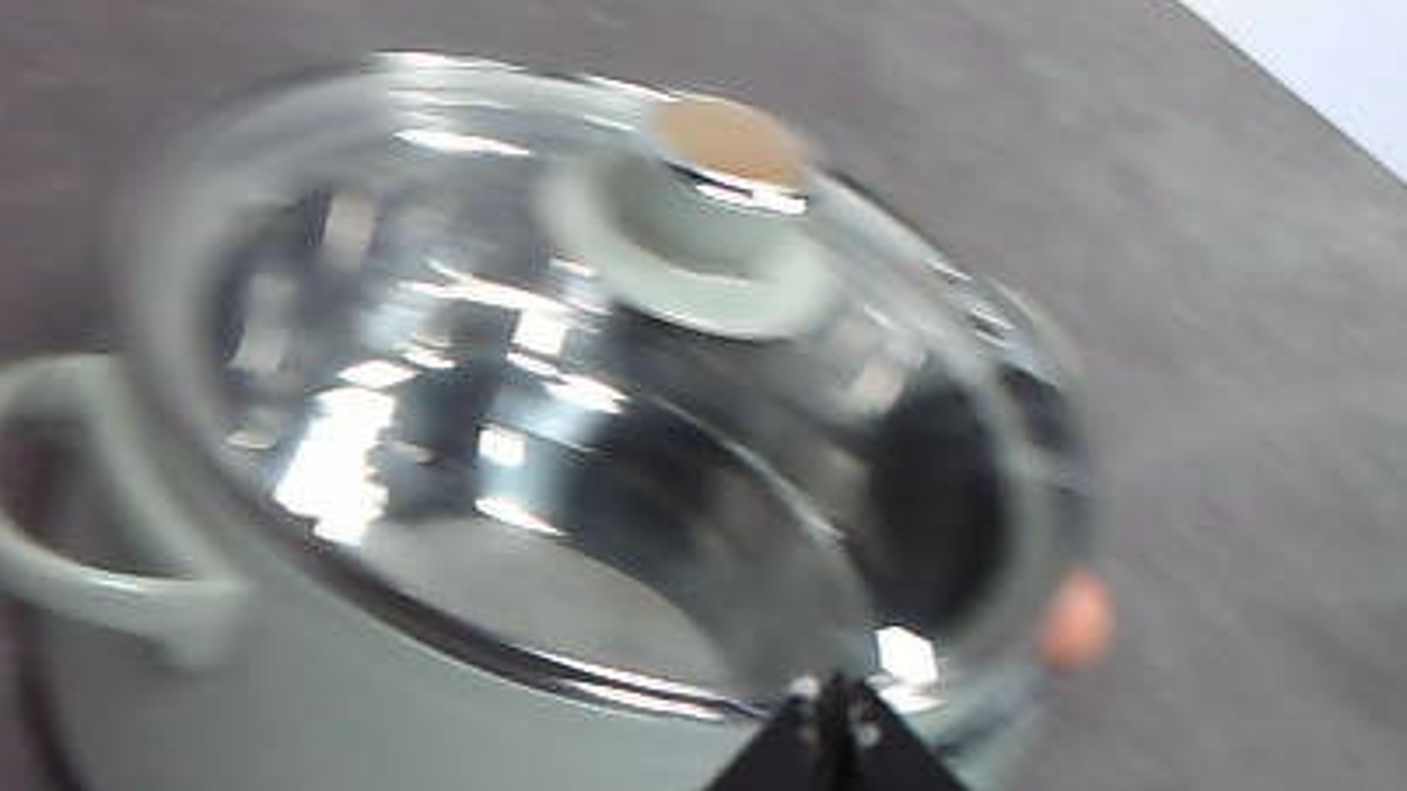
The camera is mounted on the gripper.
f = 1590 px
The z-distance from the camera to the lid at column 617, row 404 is 46.4cm.
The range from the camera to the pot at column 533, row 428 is 47.0cm.
